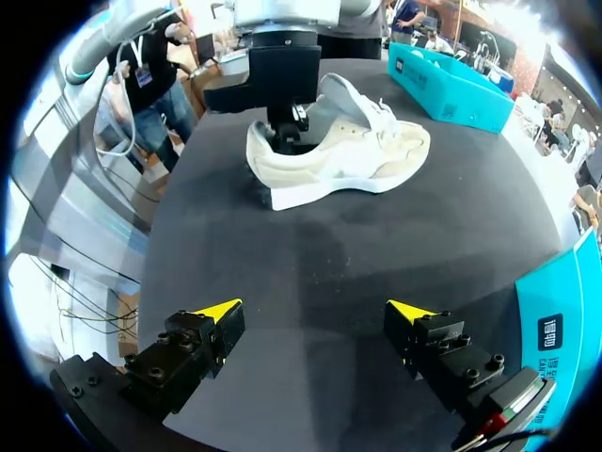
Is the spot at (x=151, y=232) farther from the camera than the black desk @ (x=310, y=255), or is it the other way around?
The spot at (x=151, y=232).
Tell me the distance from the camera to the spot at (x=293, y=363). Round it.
19 centimeters from the camera.
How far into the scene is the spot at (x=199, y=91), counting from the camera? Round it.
133 centimeters from the camera.
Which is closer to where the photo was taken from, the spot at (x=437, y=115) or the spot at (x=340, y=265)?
Should be the spot at (x=340, y=265).
